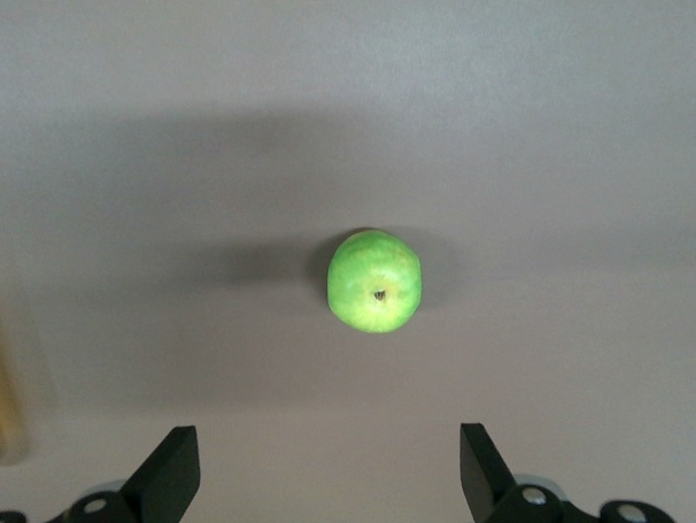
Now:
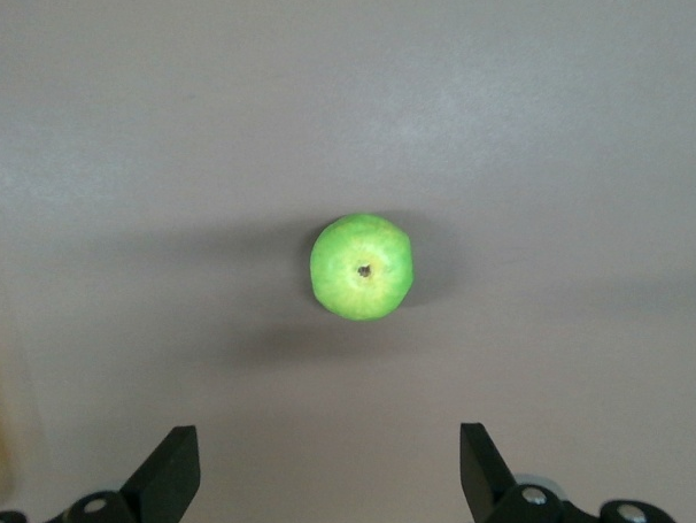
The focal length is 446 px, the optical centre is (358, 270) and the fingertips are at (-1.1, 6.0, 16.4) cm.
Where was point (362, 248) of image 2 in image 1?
[380, 276]
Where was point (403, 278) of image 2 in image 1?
[414, 302]
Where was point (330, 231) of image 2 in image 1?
[349, 254]
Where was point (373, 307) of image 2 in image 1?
[385, 326]
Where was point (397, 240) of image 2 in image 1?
[411, 268]
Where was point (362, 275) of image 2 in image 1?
[378, 298]
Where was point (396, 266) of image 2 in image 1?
[409, 292]
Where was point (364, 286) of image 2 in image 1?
[379, 308]
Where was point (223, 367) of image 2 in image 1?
[233, 366]
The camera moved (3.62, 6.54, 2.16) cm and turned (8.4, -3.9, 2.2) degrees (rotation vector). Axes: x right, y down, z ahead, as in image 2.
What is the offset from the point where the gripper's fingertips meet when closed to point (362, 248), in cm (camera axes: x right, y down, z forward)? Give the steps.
Match in image 1: (380, 276)
Lens distortion: small
With the camera's turn undone = (380, 276) rotated by (-8.4, 3.9, -2.2) degrees = (413, 341)
Parallax in y = 341 − 248 = 93 px
Pixels from centre = 341 − 270 = 71 px
Depth = (focal length × move down − pixels from centre × move ahead) ÷ parallax = (446 × 6.54 − 71 × 2.16) ÷ 93 = (2916.84 − 153.36) ÷ 93 = 2763.48 ÷ 93 = 29.7 cm
Right of the camera = (x − centre x) × depth ÷ focal length = (362 − 358) × 29.7 ÷ 446 = 0.3 cm
Down from the camera = (y − centre y) × depth ÷ focal length = (248 − 270) × 29.7 ÷ 446 = -1.5 cm
Offset = (right, down, depth) − fingertips = (0.3, -1.5, 29.7) − (-1.1, 6.0, 16.4) = (1.4, -7.5, 13.3) cm
Would the fingertips close on that exact spot? no
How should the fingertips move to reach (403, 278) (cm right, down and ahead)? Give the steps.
Match in image 1: (414, 302)
Lens distortion: small
With the camera's turn undone = (414, 302) rotated by (-8.4, 3.9, -2.2) degrees = (449, 367)
Parallax in y = 367 − 278 = 89 px
Pixels from centre = 367 − 270 = 97 px
Depth = (focal length × move down − pixels from centre × move ahead) ÷ parallax = (446 × 6.54 − 97 × 2.16) ÷ 89 = (2916.84 − 209.52) ÷ 89 = 2707.32 ÷ 89 = 30.4 cm
Right of the camera = (x − centre x) × depth ÷ focal length = (403 − 358) × 30.4 ÷ 446 = 3.1 cm
Down from the camera = (y − centre y) × depth ÷ focal length = (278 − 270) × 30.4 ÷ 446 = 0.5 cm
Offset = (right, down, depth) − fingertips = (3.1, 0.5, 30.4) − (-1.1, 6.0, 16.4) = (4.2, -5.5, 14.0) cm
Would the fingertips close on that exact spot? no
